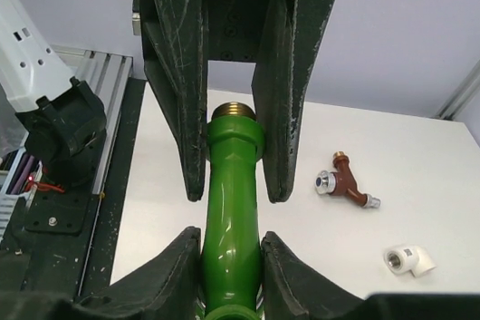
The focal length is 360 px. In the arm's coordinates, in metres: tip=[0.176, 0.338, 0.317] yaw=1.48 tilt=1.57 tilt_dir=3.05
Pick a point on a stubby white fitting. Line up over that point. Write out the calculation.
Stubby white fitting: at (408, 259)
Going straight down, the gripper lands at: (229, 237)
Offset right in the image ≈ 0.298 m
Offset up in the image ≈ 0.162 m (as if seen from straight overhead; perspective puts the point's pixel below the landing spot)
Image right, in the arm's axes = (cos(yaw), sin(yaw)) = (cos(1.48), sin(1.48)) = (0.091, 0.996)
Image up, in the arm's axes = (-sin(yaw), cos(yaw)) = (-0.996, 0.091)
Move = offset right · image right + offset up · image up = 0.298 · (0.091, 0.996) + 0.162 · (-0.996, 0.091) = (-0.134, 0.312) m
Goal = tip + move = (0.176, 0.338) + (-0.134, 0.312) = (0.042, 0.650) m
Distance to move = √((-0.134)² + 0.312²) = 0.340 m
Lined up to begin with (within 0.02 m)? 0.340 ≥ 0.02, so no
